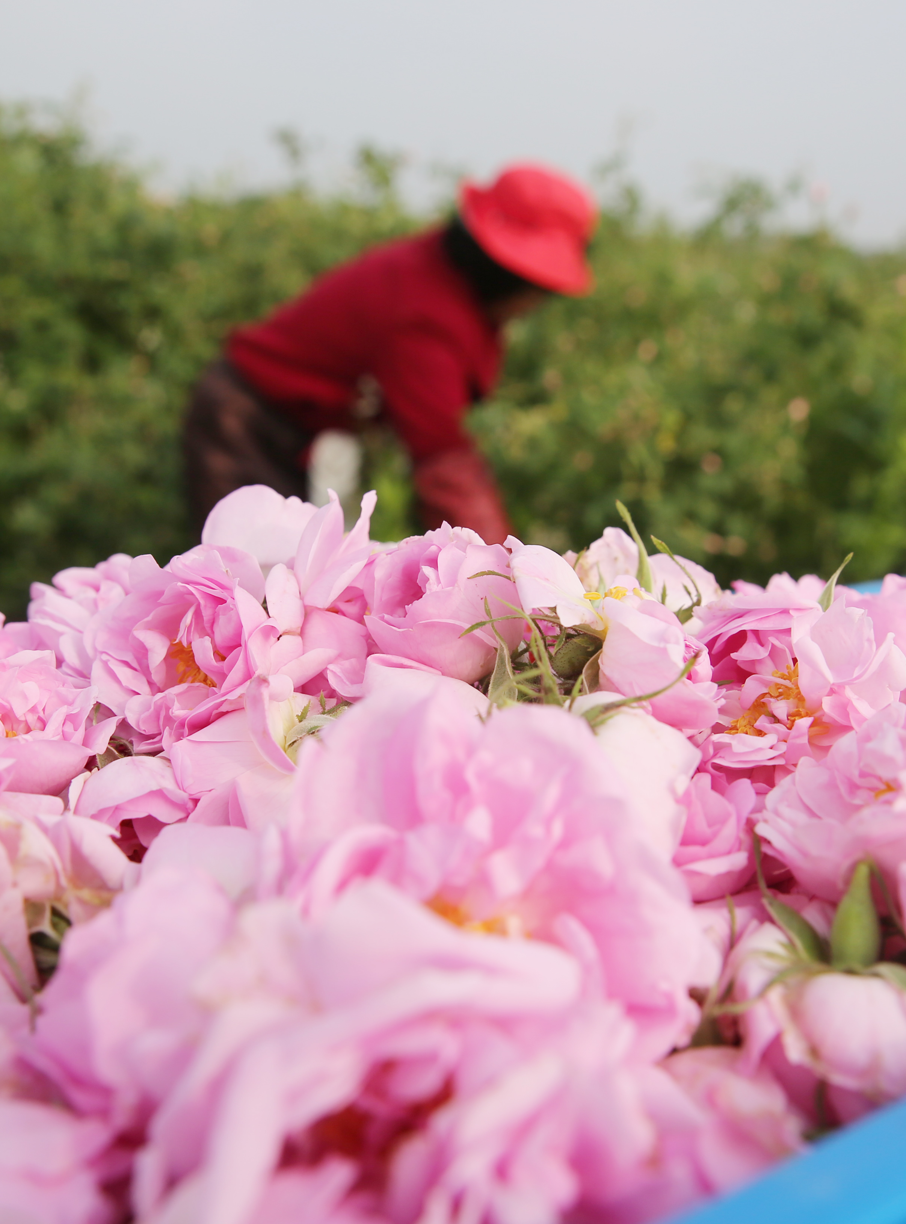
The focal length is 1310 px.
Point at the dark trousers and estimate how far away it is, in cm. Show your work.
Pixel: (237, 443)
Opposite edges: (201, 376), (284, 496)
Span in the image = √((284 − 201)² + (496 − 376)²) = 146 px
True span ≈ 33.1 cm
Distance from the camera = focal length × true span ÷ span in the image = 1310 × 33.1 ÷ 146 = 297.0 cm
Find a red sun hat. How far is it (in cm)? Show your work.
Pixel: (534, 225)
Opposite edges: (467, 180), (591, 278)
Span in the image = √((591 − 467)² + (278 − 180)²) = 158 px
True span ≈ 34.4 cm
Distance from the camera = focal length × true span ÷ span in the image = 1310 × 34.4 ÷ 158 = 285.2 cm
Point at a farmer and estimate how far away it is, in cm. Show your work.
Pixel: (394, 351)
Opposite edges: (192, 498), (593, 208)
Span in the image = √((593 − 192)² + (498 − 208)²) = 495 px
True span ≈ 106.8 cm
Distance from the camera = focal length × true span ÷ span in the image = 1310 × 106.8 ÷ 495 = 282.6 cm
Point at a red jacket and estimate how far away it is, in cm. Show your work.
Pixel: (403, 357)
Opposite edges: (312, 287), (508, 529)
Span in the image = √((508 − 312)² + (529 − 287)²) = 311 px
True span ≈ 66.2 cm
Distance from the camera = focal length × true span ÷ span in the image = 1310 × 66.2 ÷ 311 = 278.8 cm
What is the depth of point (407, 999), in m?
1.08
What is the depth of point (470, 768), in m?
1.17
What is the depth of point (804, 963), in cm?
120.0
